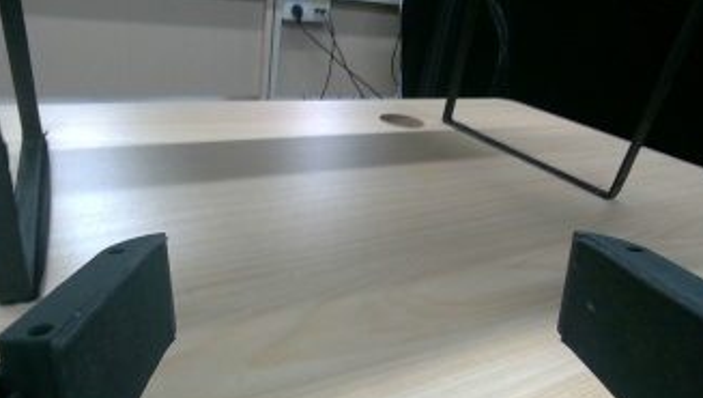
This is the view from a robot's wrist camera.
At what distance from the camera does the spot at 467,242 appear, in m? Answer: 0.361
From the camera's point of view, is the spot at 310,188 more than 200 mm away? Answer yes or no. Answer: Yes
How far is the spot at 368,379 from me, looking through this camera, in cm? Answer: 21.9
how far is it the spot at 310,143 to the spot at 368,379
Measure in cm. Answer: 34.9
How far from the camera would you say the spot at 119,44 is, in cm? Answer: 133.6
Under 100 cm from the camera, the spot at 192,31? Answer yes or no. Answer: No
